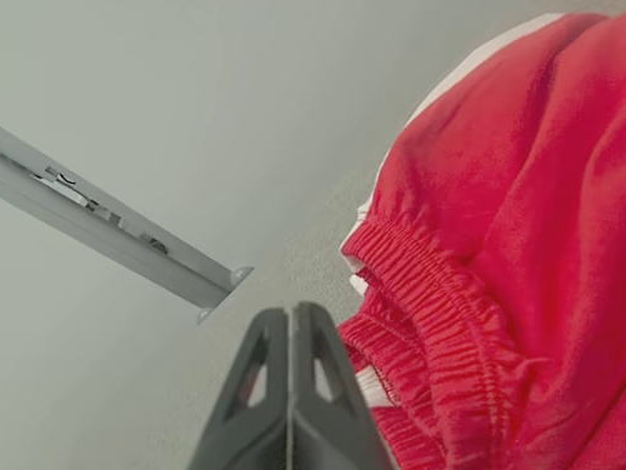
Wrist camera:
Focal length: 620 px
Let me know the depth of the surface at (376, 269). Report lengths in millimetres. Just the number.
198
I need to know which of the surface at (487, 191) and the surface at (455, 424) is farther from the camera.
surface at (487, 191)
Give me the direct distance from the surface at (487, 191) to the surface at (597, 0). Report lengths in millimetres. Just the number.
183
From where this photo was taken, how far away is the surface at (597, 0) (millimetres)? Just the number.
324
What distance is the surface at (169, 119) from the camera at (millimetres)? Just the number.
675
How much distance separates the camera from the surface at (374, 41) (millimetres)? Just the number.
659
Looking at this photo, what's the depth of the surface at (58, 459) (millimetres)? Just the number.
932
